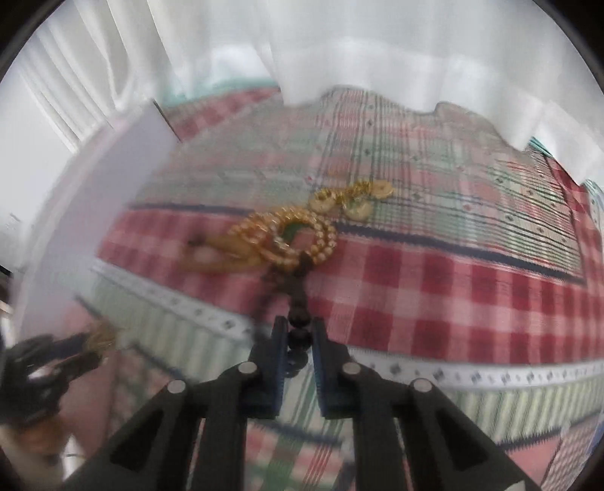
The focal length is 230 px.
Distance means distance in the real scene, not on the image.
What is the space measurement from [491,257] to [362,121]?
0.697 feet

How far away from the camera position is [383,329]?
0.149 metres

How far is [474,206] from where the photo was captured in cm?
16.9

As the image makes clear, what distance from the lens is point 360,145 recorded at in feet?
0.739

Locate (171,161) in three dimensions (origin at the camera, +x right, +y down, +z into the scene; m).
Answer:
(-0.197, -0.153, 0.297)

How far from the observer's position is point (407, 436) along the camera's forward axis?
49mm

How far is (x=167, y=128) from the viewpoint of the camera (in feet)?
0.919

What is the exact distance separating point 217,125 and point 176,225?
0.194 metres

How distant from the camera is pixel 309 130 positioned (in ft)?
0.827

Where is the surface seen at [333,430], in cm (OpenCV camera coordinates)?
(2.4, 11.5, 12.6)

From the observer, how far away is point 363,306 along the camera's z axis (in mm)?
159

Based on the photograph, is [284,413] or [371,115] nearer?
[284,413]

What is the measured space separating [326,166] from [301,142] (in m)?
0.054

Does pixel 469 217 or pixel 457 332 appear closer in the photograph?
pixel 457 332

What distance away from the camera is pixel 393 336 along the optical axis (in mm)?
145

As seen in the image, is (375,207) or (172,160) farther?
(172,160)

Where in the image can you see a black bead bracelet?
(298,332)

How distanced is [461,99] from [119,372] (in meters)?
0.574
